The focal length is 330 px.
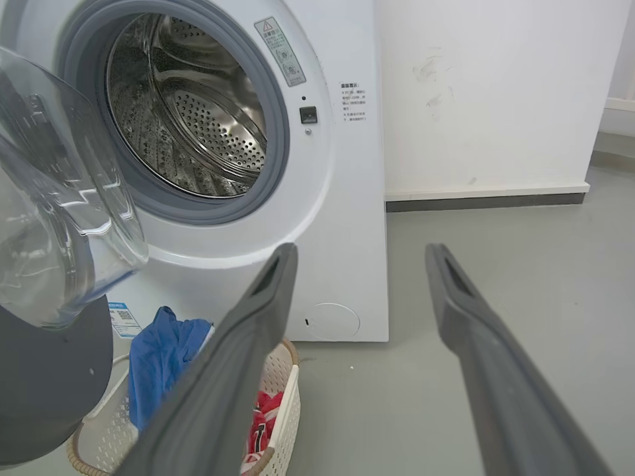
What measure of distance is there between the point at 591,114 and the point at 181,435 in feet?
4.09

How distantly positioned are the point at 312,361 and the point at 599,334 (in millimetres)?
606

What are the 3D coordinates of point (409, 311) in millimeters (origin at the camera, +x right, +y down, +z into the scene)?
(217, 175, 759)

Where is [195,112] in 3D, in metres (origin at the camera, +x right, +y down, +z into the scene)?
(-0.313, -0.324, 0.875)

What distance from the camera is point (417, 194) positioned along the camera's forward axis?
1092 millimetres

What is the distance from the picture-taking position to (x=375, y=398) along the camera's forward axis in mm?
599

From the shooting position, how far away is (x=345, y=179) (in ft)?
1.55

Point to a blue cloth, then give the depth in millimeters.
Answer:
[159, 357], 583 millimeters

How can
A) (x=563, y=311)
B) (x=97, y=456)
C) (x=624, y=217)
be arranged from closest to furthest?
(x=97, y=456) < (x=563, y=311) < (x=624, y=217)

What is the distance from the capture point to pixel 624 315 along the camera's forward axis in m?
0.64

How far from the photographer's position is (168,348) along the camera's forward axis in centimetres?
58.8

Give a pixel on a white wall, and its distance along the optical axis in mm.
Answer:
(483,98), 903 mm

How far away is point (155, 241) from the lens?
622 millimetres

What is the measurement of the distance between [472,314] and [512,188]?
1.15 meters

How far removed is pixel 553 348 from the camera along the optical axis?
1.997ft

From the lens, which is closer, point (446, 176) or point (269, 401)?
point (269, 401)

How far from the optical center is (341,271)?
573 millimetres

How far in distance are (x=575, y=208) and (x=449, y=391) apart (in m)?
0.84

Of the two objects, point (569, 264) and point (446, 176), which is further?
point (446, 176)
